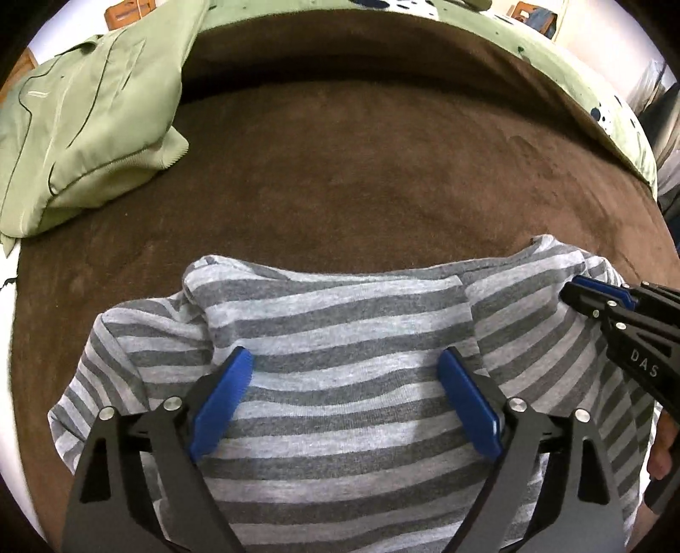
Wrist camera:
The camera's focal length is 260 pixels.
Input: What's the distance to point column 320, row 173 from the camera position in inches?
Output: 6.7
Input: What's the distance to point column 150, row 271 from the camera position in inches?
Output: 5.3
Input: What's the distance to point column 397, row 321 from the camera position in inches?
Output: 4.2
